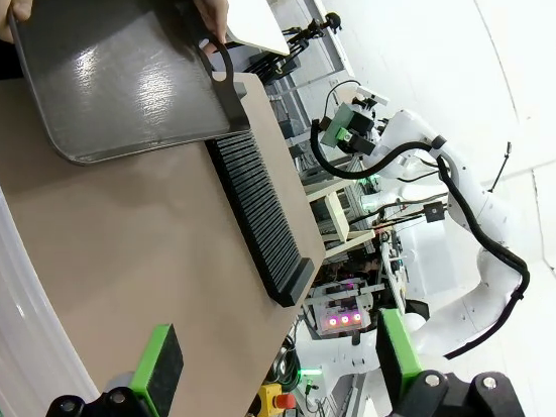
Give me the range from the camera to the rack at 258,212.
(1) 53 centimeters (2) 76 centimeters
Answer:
(2) 76 centimeters
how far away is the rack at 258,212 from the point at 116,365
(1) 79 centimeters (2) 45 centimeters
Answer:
(2) 45 centimeters
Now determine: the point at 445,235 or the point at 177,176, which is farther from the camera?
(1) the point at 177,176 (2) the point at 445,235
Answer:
(2) the point at 445,235
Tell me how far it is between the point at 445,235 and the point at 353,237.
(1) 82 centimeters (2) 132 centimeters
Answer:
(1) 82 centimeters
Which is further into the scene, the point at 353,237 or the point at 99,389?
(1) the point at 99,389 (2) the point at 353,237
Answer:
(2) the point at 353,237
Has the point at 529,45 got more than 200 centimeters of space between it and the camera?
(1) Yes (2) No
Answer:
(1) Yes
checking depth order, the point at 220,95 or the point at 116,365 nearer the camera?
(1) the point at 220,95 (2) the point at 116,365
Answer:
(2) the point at 116,365
